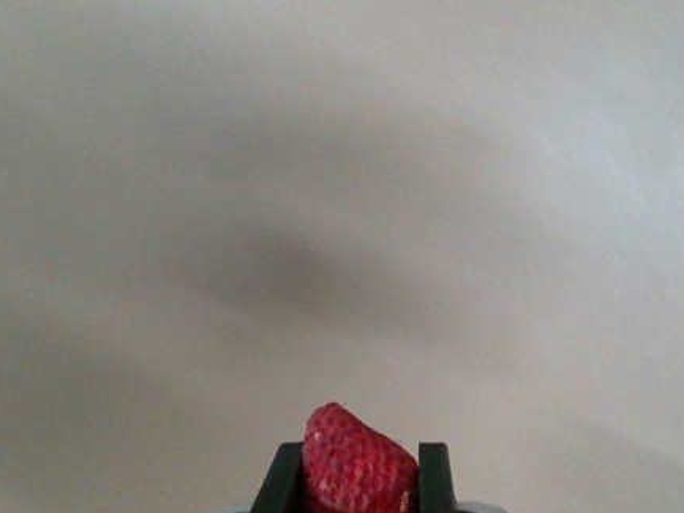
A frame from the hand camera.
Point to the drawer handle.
Not in view.
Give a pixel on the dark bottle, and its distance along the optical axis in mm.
Not visible.
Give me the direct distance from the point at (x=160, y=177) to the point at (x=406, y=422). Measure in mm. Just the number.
162
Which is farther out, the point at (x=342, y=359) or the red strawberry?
point at (x=342, y=359)
